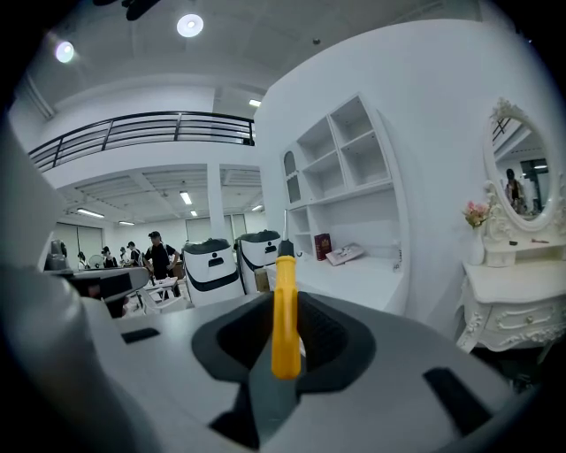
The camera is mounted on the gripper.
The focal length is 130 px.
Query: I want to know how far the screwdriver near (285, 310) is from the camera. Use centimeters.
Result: 9.9
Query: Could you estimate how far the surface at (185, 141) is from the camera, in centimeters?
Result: 189.9
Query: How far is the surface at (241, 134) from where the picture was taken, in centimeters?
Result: 272.0
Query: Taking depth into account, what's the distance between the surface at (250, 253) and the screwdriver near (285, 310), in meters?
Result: 1.646
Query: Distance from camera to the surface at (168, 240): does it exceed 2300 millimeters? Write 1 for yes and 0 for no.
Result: 1
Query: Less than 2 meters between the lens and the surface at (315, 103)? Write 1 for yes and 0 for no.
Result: 1
